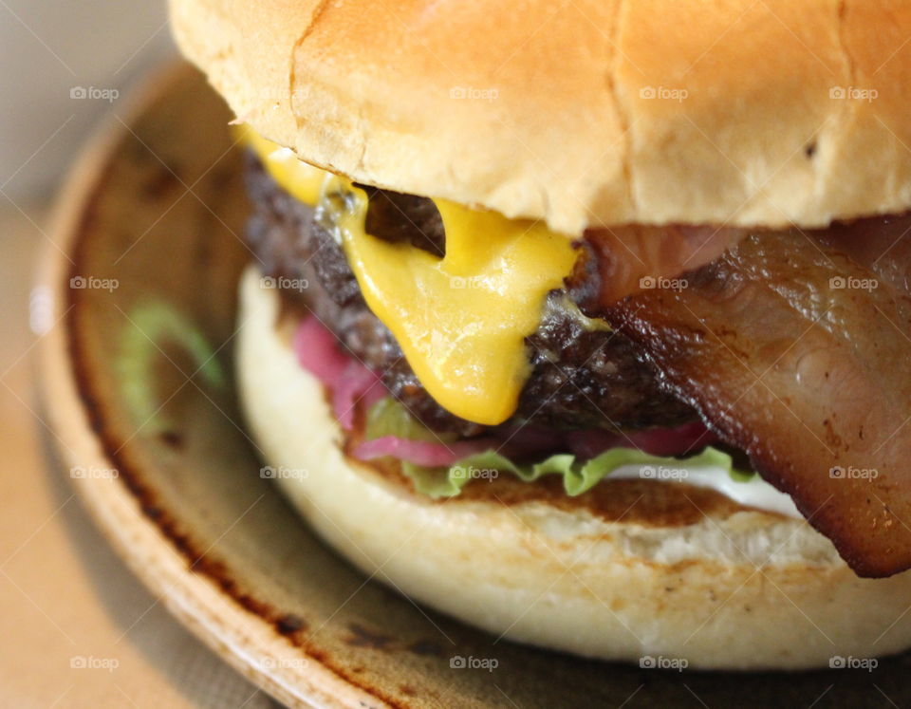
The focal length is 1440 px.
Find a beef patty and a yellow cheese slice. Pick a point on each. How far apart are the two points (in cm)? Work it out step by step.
Beef patty: at (554, 350), depth ≈ 15.2 cm
Yellow cheese slice: at (446, 290), depth ≈ 15.5 cm
Gap in the image plane ≈ 1.3 cm
Depth gap = 15.5 − 15.2 = 0.3 cm
Distance = √(gap in the image plane² + depth gap²) = √(1.3² + 0.3²) = 1.3 cm
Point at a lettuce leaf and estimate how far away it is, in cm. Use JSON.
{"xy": [498, 462], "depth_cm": 16.4}
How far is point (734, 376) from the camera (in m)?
0.148
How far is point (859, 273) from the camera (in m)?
0.145
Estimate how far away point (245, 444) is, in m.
0.201
